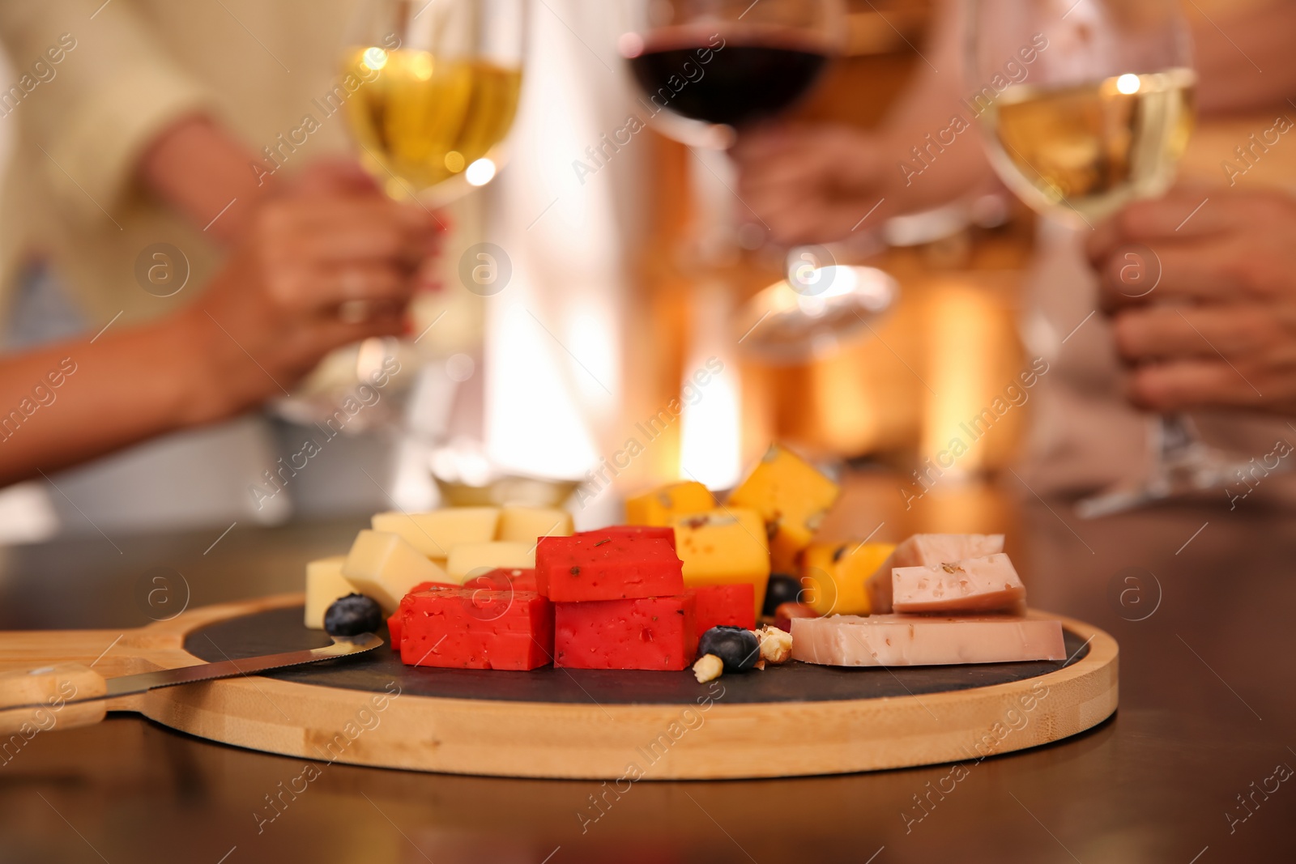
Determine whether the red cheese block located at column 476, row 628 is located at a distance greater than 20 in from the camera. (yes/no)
No
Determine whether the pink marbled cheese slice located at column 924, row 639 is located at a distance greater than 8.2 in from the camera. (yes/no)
Yes
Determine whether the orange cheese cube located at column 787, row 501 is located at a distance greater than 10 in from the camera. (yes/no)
Yes
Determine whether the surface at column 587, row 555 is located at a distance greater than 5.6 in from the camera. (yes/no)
Yes
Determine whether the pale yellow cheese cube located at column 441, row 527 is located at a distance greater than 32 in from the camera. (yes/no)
No
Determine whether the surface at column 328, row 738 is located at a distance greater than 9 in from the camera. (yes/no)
Yes
